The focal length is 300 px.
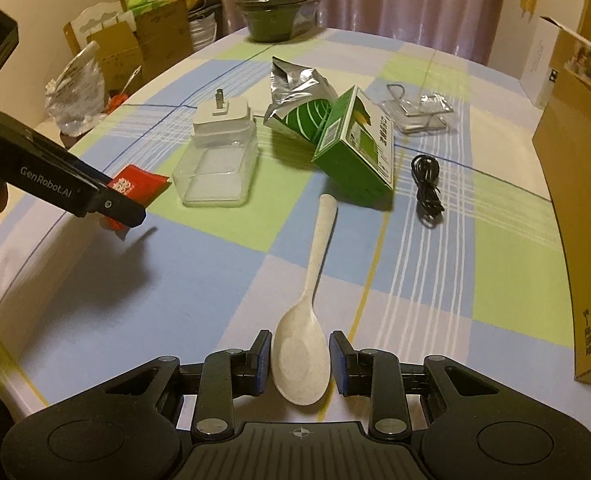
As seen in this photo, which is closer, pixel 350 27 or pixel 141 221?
pixel 141 221

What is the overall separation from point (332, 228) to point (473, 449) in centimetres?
18.8

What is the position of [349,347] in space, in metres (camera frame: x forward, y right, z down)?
(0.111, 0.021, 0.041)

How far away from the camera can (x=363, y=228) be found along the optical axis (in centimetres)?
22.3

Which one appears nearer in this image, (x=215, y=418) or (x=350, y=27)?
(x=215, y=418)

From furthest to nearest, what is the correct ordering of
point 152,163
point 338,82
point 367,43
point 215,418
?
point 367,43 > point 338,82 > point 152,163 > point 215,418

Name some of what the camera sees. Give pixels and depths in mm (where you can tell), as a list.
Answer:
- white spoon (313,260): 202 mm
- black cable (427,182)
- large cardboard box (579,187)
- green carton (355,150): 203 mm

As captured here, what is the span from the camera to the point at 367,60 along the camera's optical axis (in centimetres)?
45.4

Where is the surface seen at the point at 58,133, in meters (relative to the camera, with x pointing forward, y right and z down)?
(0.959, -1.016, -0.485)

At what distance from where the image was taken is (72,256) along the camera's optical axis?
21.3cm

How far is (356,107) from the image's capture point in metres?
0.239

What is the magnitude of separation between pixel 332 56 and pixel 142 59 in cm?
86.4

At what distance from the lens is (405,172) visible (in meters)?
0.265

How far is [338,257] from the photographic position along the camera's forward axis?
0.677 feet

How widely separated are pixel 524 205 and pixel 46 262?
0.460 meters

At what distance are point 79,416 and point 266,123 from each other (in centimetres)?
24.6

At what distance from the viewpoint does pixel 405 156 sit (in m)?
0.280

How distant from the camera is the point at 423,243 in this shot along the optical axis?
21.3cm
